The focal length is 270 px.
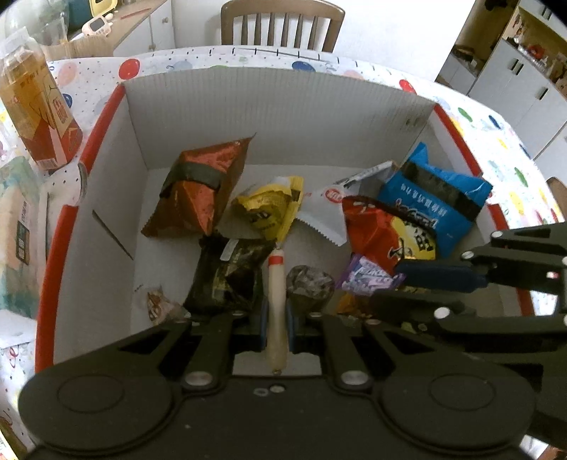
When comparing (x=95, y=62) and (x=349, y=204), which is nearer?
(x=349, y=204)

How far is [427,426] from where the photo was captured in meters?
0.04

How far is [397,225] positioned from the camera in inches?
6.42

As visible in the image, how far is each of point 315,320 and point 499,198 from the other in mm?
400

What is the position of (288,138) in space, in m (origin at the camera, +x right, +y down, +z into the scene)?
(0.009, -0.092, 0.224)

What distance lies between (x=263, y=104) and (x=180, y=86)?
0.07 metres

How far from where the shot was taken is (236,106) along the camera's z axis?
18.9 centimetres

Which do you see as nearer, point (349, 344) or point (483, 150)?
point (349, 344)

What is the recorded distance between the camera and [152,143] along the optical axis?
0.20 meters

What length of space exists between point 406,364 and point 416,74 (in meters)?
1.42

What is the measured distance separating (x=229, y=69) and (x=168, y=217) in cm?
11.8

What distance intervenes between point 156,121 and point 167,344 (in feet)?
0.60

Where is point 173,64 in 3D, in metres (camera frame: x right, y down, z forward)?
(-0.165, -0.278, 0.324)

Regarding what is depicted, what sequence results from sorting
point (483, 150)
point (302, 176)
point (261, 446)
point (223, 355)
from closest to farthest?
point (261, 446), point (223, 355), point (302, 176), point (483, 150)

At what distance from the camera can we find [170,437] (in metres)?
0.04

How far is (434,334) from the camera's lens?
92mm

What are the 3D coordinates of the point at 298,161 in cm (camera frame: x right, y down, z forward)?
(2.0, -7.9, 25.1)

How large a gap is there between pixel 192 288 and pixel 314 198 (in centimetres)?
11.5

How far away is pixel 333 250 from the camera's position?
220mm

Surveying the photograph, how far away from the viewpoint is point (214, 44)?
2.694 ft

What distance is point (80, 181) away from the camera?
0.11 meters

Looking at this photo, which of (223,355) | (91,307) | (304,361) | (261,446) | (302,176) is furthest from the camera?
(302,176)

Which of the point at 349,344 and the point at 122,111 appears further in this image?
the point at 122,111
